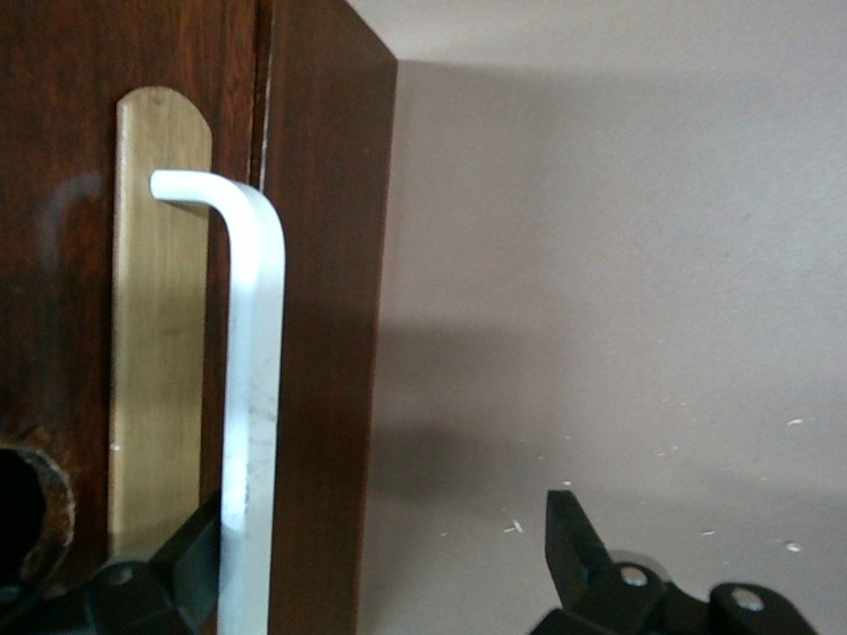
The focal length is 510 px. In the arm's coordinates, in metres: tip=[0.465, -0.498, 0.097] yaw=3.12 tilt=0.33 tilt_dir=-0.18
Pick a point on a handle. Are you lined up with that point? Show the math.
Handle: at (257, 248)
Spot straight below the gripper: (474, 434)
Offset right in the image ≈ -0.012 m
Offset up in the image ≈ 0.082 m
Image right, in the arm's axes = (cos(yaw), sin(yaw)) = (cos(3.12), sin(3.12)) = (-1.000, 0.022)
Image up, in the arm's axes = (-sin(yaw), cos(yaw)) = (-0.022, -1.000)
Move = offset right × image right + offset up × image up = -0.012 × (-1.000, 0.022) + 0.082 × (-0.022, -1.000) = (0.010, -0.082) m
Goal = tip + move = (0.465, -0.498) + (0.010, -0.082) = (0.475, -0.580) m
Distance to move = √(0.010² + (-0.082)²) = 0.083 m
Lined up (within 0.02 m)? 0.083 ≥ 0.02, so no
